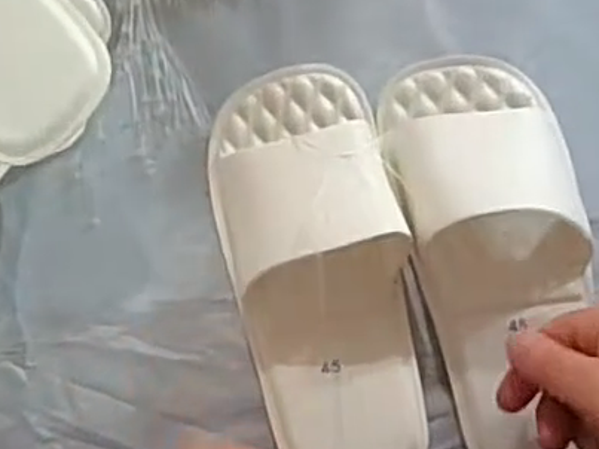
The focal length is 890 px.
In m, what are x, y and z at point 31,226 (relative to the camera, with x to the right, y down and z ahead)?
(-0.154, 0.001, 0.503)

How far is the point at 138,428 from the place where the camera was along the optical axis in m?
0.48

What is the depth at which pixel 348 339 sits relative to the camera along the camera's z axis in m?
0.48

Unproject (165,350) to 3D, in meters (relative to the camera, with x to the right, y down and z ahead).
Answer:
(-0.074, 0.069, 0.490)

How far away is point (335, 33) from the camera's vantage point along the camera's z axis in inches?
21.41

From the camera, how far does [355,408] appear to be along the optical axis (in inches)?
18.51

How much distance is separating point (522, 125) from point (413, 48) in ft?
0.28

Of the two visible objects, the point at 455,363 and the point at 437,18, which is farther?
the point at 437,18

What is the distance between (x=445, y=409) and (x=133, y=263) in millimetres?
188

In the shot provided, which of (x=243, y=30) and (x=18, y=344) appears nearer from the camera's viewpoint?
(x=18, y=344)

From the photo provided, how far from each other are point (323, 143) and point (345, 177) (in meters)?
0.02

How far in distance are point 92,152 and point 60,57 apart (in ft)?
0.27

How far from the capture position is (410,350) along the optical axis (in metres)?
0.48

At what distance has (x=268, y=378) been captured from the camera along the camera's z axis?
0.48 m

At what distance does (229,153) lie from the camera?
0.50 metres

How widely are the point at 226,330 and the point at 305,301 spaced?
0.156 feet

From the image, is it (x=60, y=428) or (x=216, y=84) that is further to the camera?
(x=216, y=84)

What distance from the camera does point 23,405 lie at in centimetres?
47.8

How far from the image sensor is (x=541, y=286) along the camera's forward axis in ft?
1.63

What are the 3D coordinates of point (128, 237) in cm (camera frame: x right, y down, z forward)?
(-9.8, 0.7, 50.5)

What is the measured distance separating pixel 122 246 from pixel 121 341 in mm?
54
